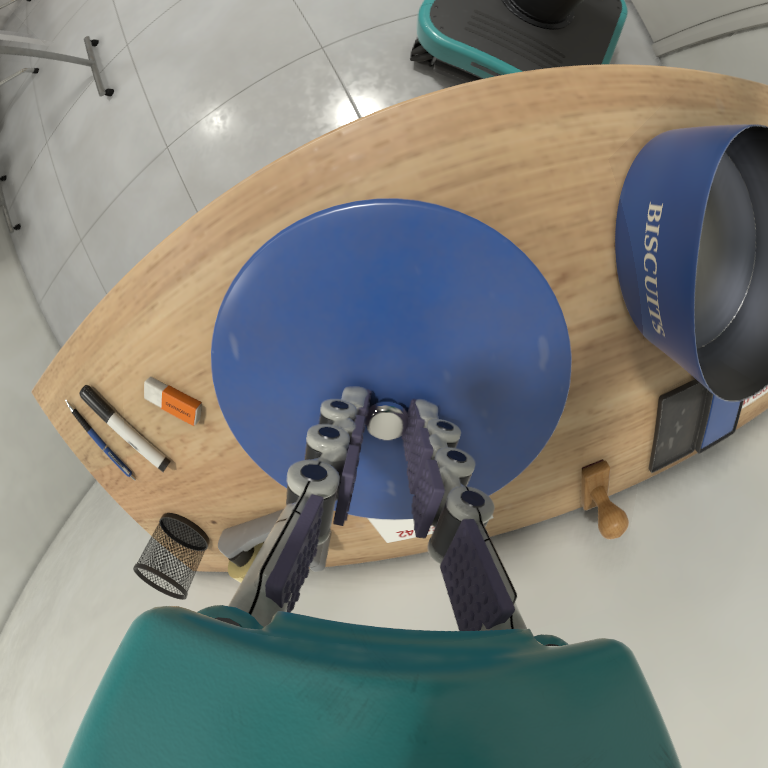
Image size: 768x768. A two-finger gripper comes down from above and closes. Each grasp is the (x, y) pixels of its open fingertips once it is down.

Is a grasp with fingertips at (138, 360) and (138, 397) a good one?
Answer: No

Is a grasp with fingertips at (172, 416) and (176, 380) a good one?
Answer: Yes

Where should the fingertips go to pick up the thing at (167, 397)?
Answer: [[163, 414], [191, 381]]

